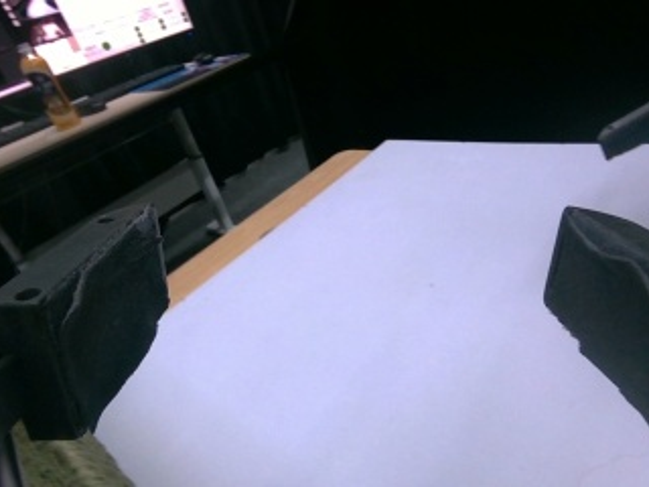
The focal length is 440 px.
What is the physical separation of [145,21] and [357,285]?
1.545 metres

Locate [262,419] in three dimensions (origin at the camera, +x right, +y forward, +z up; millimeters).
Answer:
(-44, 310, -124)

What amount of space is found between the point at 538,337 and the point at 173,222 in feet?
7.106

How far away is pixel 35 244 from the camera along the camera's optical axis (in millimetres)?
1474

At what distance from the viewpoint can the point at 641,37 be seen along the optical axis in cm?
72.4

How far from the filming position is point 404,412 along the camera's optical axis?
0.933 feet

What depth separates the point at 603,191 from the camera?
1.415 ft

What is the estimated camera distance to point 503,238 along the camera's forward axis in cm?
40.9

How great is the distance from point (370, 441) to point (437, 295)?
140 millimetres

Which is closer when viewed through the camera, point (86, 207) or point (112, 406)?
point (112, 406)

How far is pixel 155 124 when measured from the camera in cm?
169.2

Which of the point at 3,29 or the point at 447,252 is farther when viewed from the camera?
the point at 3,29

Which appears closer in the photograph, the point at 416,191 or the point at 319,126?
the point at 416,191

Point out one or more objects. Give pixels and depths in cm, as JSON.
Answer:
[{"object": "lit screen", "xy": [98, 25], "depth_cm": 143.5}, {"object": "orange bottle", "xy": [47, 82], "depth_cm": 108.2}]

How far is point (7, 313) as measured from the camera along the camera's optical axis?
6.0 cm

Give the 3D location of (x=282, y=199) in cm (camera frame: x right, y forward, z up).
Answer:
(-6.1, 64.9, 6.4)

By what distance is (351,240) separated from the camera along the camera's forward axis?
47.6cm

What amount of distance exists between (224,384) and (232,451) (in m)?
0.063
